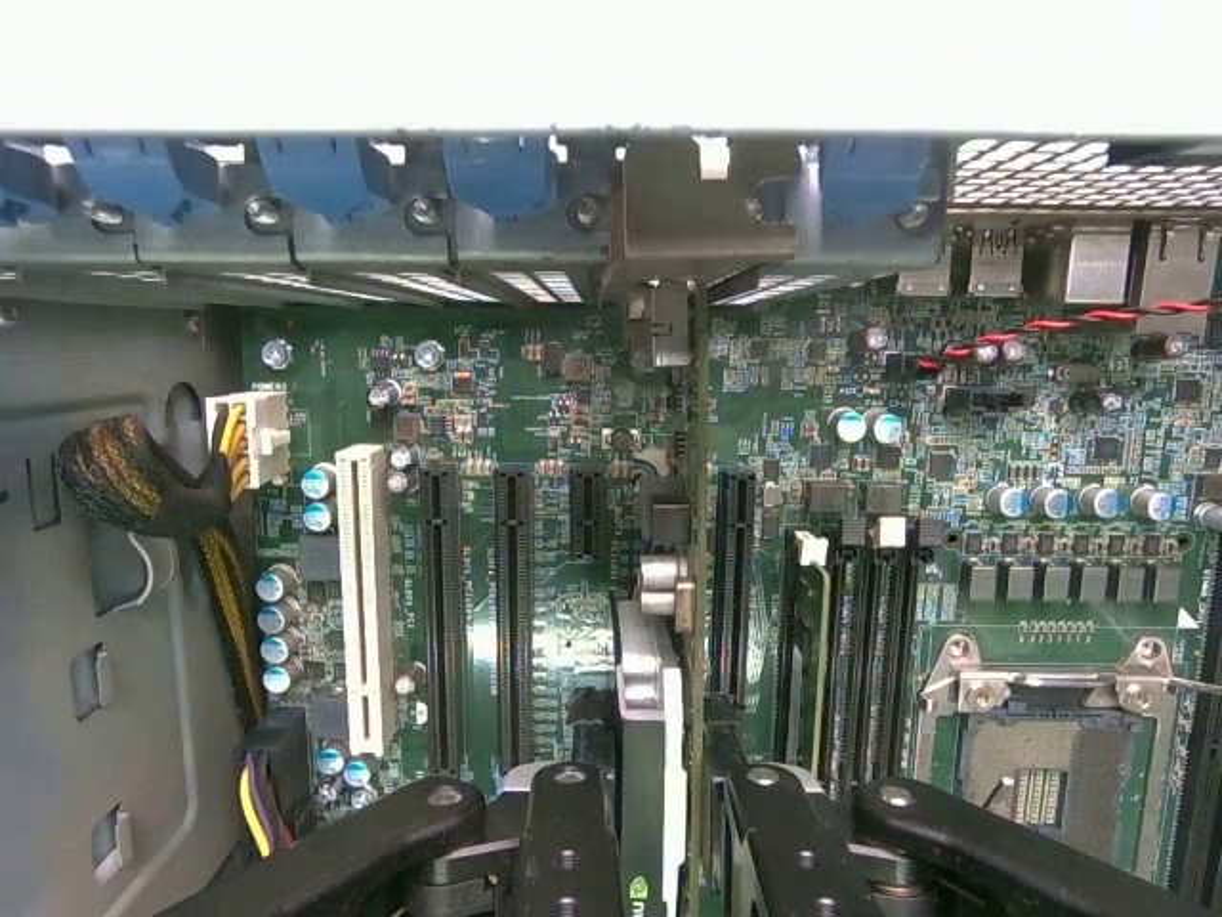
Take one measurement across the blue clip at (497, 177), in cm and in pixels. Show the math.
Real size ≈ 1.2 cm
Opposite edges: (447, 177), (556, 177)
Apparent size = 556 - 447 = 109 px
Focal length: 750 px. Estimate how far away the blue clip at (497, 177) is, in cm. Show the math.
Depth = focal length × real size / apparent size = 750 × 1.2 / 109 = 8.3 cm
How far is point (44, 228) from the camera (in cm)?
9.5
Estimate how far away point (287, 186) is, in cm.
8.3
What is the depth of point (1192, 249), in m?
0.173
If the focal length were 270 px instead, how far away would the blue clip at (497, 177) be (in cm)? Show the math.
Depth = focal length × real size / apparent size = 270 × 1.2 / 109 = 3.0 cm
